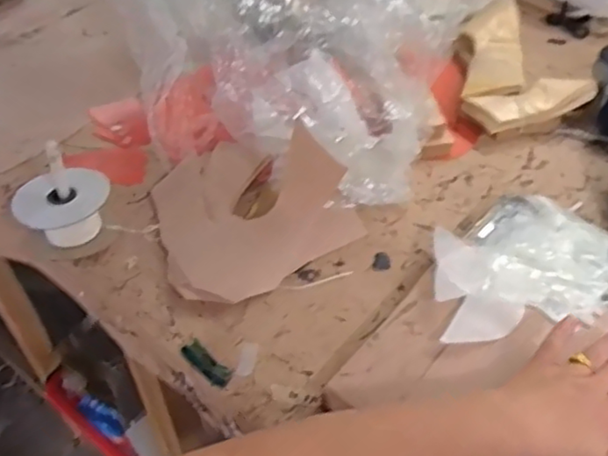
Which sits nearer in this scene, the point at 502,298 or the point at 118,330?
the point at 502,298

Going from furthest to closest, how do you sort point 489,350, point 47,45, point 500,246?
point 47,45 > point 500,246 > point 489,350

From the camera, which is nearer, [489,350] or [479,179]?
[489,350]

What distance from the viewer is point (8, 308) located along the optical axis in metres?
1.021

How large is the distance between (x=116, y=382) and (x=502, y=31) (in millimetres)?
816

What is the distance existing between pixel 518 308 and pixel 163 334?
31.4 cm

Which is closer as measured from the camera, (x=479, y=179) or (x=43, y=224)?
(x=43, y=224)

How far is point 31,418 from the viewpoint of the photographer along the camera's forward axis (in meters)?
1.301

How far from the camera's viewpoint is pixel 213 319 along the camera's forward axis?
23.08 inches

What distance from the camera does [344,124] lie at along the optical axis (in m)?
0.613

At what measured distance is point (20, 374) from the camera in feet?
4.668

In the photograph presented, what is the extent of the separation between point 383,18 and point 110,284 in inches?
14.81

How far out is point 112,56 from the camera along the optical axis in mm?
903

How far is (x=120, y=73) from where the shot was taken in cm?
88.3

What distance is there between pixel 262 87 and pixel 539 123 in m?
0.319

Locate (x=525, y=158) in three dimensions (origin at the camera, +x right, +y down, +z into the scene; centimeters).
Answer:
(24.9, -7.9, 72.5)

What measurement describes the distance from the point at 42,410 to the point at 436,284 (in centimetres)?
104.9

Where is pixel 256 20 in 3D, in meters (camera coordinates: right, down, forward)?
(-0.044, -0.194, 0.602)

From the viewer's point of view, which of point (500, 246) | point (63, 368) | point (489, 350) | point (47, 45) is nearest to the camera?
point (489, 350)

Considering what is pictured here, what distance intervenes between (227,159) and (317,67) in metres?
0.138

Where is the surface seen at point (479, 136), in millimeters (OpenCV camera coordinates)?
(205, -107, 751)

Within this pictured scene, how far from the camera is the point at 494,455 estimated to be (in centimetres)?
42.5

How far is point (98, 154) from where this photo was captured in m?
0.751
